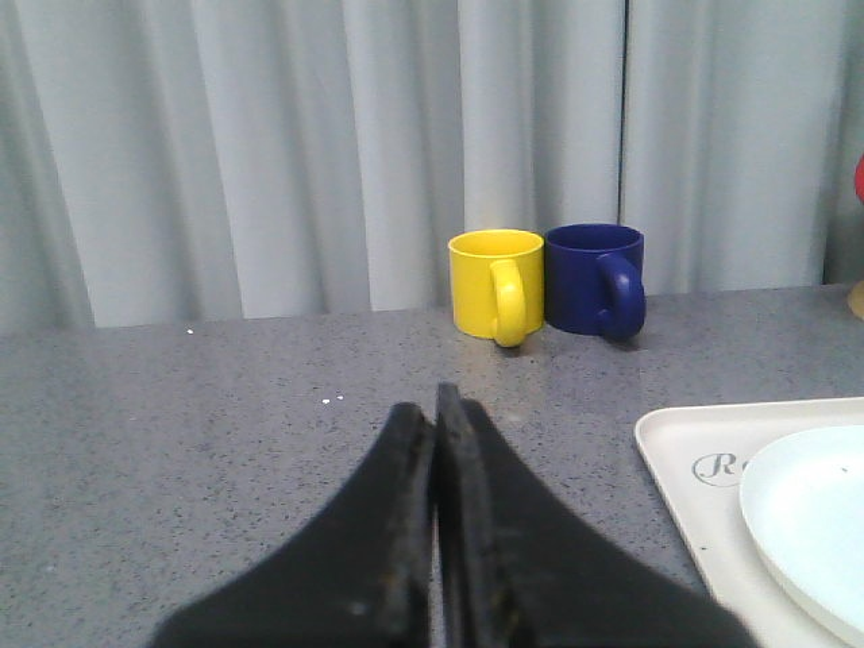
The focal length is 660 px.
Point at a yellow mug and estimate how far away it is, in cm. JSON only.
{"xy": [496, 263], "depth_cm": 58.0}
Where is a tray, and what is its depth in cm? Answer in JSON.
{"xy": [697, 448], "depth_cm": 42.8}
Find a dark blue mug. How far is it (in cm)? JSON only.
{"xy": [596, 293], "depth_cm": 58.6}
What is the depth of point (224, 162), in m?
0.64
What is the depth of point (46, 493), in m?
0.44
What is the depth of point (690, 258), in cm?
69.1
